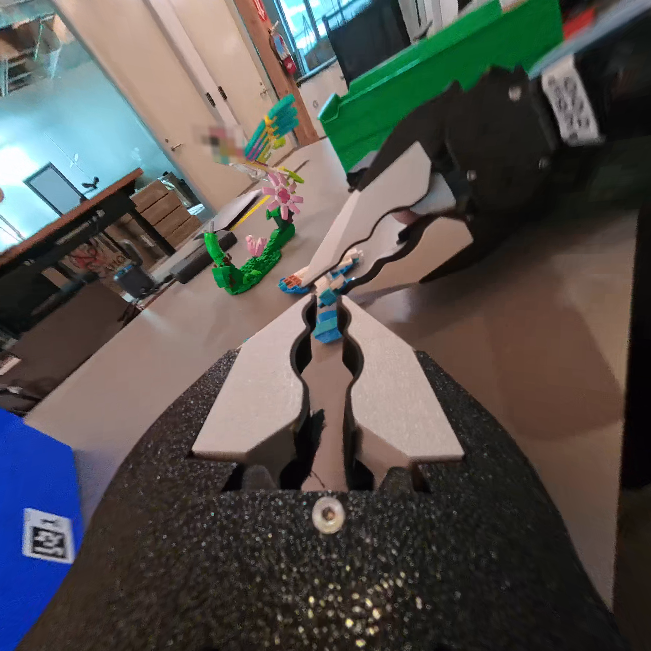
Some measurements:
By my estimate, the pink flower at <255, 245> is 35.9 cm from the camera.
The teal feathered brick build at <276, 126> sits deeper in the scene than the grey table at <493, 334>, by 14.2 cm.
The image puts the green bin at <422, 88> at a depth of 35.5 cm.
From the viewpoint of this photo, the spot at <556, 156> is 15.4 cm away.
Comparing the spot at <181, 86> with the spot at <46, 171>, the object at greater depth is the spot at <181, 86>.
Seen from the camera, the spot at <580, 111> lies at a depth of 12.5 cm.
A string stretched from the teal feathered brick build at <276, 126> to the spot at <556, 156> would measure 27.7 cm.
